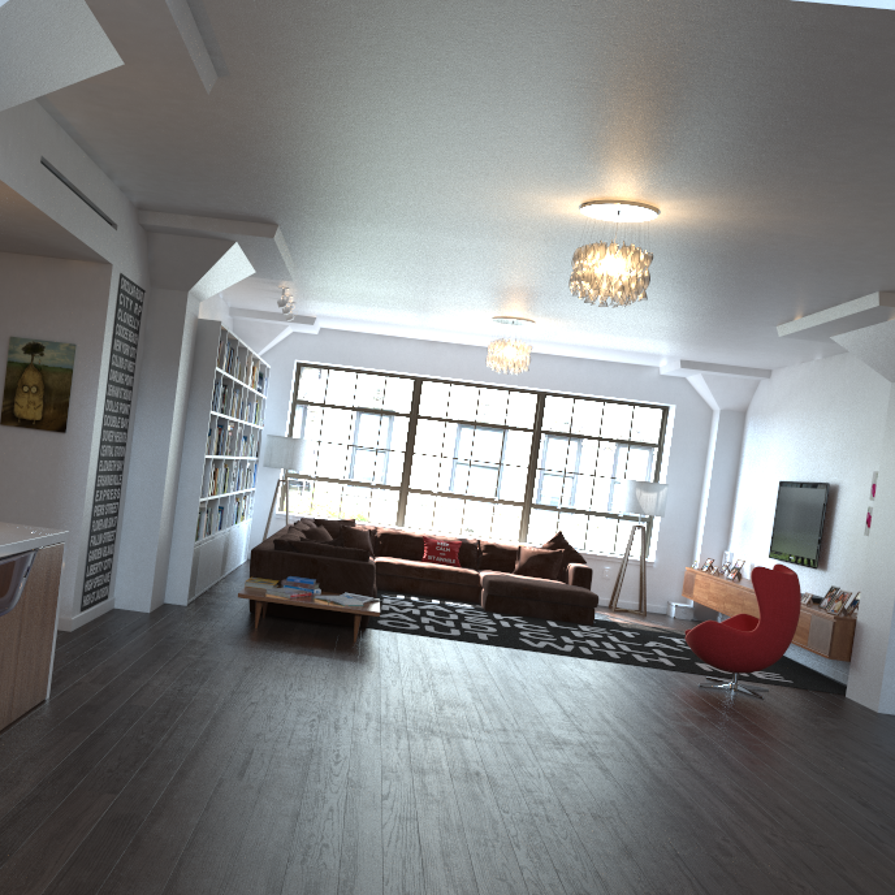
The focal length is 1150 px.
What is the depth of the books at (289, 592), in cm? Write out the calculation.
Edge pixels: (266, 592), (313, 594)
Physical size ≈ 38.0 cm
Apparent size = √((313 - 266)² + (594 - 592)²) = 47 px
Distance = focal length · physical size / apparent size = 1150 · 38.0 / 47 = 929.8 cm
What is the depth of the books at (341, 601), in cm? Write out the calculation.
Edge pixels: (316, 596), (366, 602)
Physical size ≈ 39.4 cm
Apparent size = √((366 - 316)² + (602 - 596)²) = 50 px
Distance = focal length · physical size / apparent size = 1150 · 39.4 / 50 = 906.2 cm
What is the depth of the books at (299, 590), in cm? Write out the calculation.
Edge pixels: (282, 589), (321, 590)
Physical size ≈ 32.0 cm
Apparent size = √((321 - 282)² + (590 - 589)²) = 39 px
Distance = focal length · physical size / apparent size = 1150 · 32.0 / 39 = 943.6 cm
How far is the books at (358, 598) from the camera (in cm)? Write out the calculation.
Edge pixels: (339, 595), (373, 600)
Physical size ≈ 28.0 cm
Apparent size = √((373 - 339)² + (600 - 595)²) = 34 px
Distance = focal length · physical size / apparent size = 1150 · 28.0 / 34 = 947.1 cm
